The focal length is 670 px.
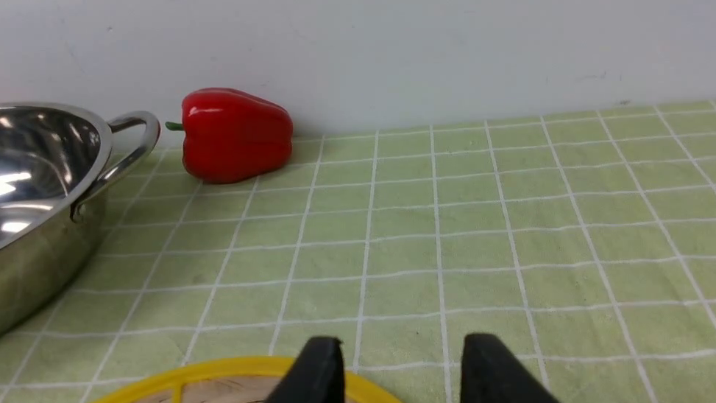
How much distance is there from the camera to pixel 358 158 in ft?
1.608

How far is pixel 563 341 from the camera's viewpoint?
306 mm

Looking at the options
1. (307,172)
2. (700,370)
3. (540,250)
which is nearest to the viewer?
(700,370)

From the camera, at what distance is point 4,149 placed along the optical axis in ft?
1.519

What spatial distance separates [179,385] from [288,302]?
0.084m

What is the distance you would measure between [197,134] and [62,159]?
0.292 ft

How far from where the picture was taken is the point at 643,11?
1.516 feet

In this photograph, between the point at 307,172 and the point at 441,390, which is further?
the point at 307,172

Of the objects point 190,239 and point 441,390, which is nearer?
point 441,390

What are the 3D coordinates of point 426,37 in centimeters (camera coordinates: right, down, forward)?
(5.0, -11.9, 48.6)

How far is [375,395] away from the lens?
0.883 ft

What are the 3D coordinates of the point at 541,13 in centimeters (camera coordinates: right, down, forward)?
(12.9, -13.1, 46.8)

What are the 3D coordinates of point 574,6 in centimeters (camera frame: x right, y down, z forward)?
(15.0, -13.5, 46.3)

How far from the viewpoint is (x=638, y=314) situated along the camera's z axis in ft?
1.029

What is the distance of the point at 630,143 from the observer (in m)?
0.453

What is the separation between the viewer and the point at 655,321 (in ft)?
1.012

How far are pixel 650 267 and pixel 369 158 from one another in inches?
8.43

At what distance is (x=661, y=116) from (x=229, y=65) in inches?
12.64

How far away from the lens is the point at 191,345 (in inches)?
13.32

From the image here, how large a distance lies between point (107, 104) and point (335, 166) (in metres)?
0.208

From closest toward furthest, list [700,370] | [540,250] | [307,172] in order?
[700,370], [540,250], [307,172]

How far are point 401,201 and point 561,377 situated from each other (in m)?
0.174
